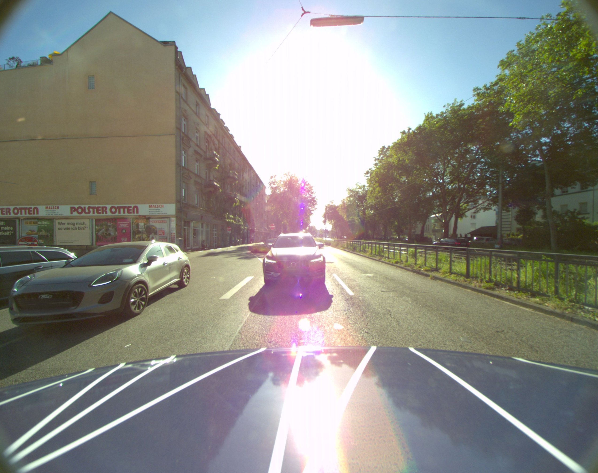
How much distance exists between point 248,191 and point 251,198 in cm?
279

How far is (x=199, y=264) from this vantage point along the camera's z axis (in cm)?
1370

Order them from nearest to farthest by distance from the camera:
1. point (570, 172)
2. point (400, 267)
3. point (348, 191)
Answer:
1. point (400, 267)
2. point (570, 172)
3. point (348, 191)

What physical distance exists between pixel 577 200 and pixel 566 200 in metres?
1.31

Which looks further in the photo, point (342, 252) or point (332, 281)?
point (342, 252)

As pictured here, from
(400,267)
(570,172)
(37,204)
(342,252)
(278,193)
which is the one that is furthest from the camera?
(278,193)

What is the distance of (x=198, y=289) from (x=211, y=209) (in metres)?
22.5

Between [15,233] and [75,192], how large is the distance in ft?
25.6

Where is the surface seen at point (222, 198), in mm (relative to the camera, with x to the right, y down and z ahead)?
(-11082, -5560, 31258)

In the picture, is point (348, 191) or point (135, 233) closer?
point (135, 233)

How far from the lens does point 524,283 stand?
506 centimetres

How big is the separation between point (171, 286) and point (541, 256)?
1794 centimetres

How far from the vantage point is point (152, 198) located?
66.2 ft

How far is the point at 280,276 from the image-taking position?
5913 mm

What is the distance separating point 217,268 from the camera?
12.0 metres

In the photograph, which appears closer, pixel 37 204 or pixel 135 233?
pixel 135 233

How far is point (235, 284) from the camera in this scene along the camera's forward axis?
7.62 metres

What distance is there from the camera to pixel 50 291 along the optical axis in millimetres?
3632

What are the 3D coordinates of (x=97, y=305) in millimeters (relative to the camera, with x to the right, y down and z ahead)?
(-3501, 1192, 3748)

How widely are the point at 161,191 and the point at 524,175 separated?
1572 inches

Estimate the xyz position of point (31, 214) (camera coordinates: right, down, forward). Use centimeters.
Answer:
(-2650, -219, 2164)

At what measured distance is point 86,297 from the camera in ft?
12.2

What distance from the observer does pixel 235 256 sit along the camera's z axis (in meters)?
18.9
